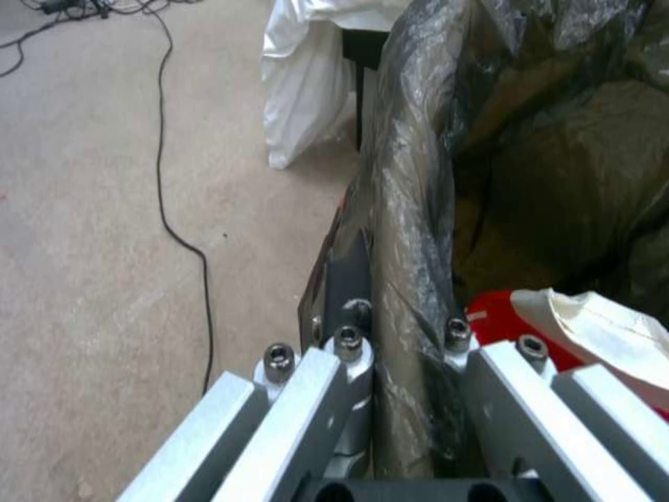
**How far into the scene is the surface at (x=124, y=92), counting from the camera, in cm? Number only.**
104.3

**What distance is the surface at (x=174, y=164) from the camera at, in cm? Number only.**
83.8

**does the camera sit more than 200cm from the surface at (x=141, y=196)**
No.

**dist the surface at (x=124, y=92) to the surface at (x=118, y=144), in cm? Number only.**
23.6

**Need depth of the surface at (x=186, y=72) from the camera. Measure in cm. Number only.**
110.6

